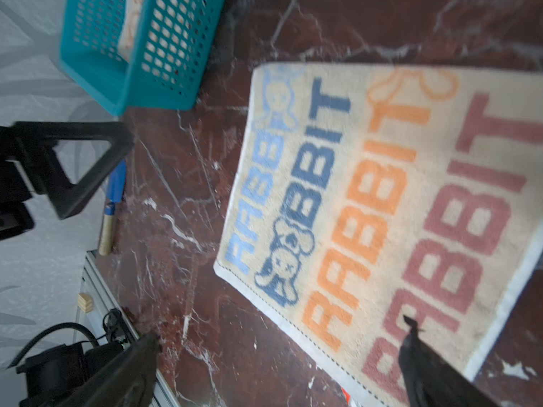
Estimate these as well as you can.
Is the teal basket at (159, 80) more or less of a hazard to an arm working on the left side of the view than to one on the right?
more
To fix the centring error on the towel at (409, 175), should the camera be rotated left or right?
right
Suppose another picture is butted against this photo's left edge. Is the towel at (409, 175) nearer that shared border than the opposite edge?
no
